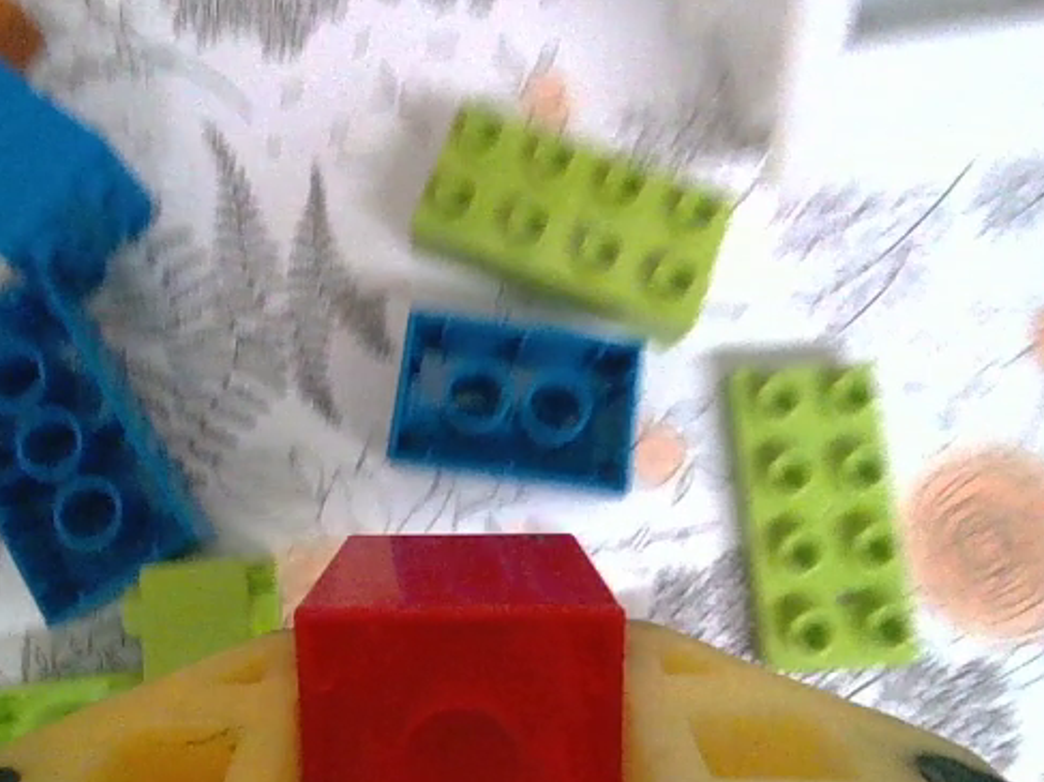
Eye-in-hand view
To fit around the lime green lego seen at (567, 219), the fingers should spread 3 centimeters.
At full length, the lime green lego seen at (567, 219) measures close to 6 centimeters.
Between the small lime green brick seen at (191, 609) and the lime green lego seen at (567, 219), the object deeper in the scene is the lime green lego.
